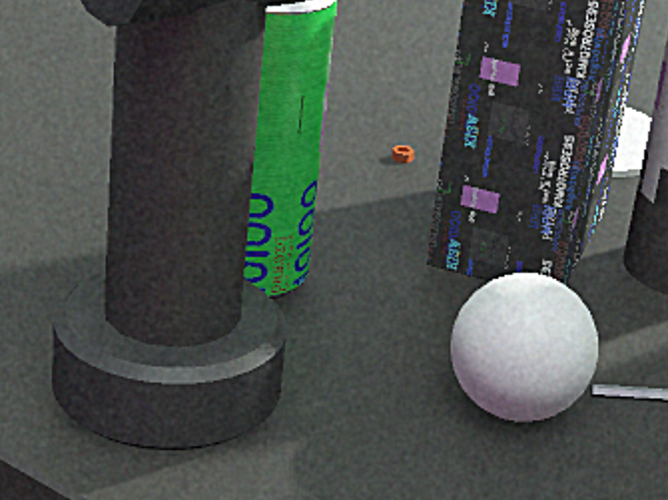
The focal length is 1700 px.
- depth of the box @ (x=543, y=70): 27.5 inches
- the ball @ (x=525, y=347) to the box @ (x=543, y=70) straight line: 5.4 inches
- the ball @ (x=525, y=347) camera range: 24.4 inches
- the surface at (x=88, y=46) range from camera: 37.0 inches
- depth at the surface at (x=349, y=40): 39.0 inches
